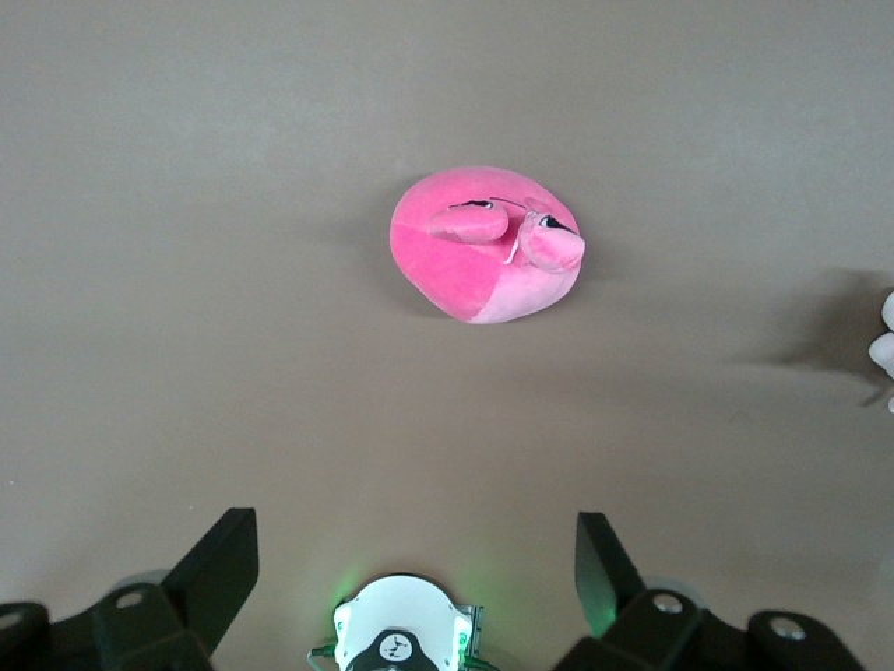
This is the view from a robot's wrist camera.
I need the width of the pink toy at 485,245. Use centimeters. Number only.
17.0

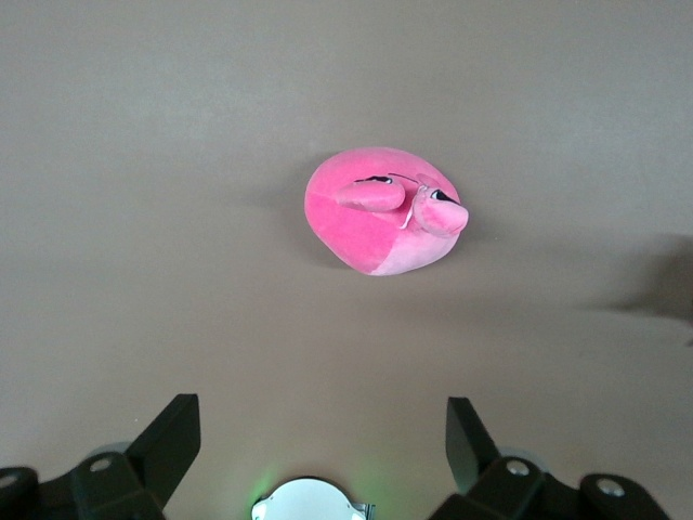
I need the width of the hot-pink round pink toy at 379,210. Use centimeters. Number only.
16.4

